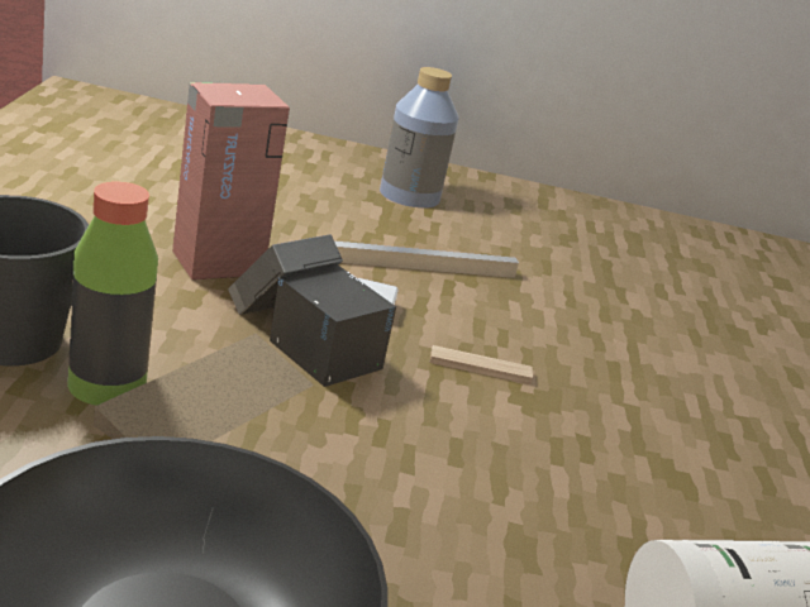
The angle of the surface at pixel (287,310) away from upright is 0°.
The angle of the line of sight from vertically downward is 63°.
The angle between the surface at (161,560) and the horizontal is 3°.
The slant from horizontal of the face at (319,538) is 51°.
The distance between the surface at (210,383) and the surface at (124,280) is 98mm.
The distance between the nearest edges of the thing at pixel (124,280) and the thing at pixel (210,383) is 4mm.
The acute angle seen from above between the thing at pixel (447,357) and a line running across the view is 5°.
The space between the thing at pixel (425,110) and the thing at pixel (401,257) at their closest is 122mm.
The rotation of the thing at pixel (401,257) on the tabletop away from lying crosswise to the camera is 11°.
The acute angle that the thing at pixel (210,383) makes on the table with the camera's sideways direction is 55°.
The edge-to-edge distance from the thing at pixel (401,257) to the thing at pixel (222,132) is 62mm.
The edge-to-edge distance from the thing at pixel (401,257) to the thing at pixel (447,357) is 133mm.
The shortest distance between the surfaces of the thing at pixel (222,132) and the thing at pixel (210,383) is 102mm.
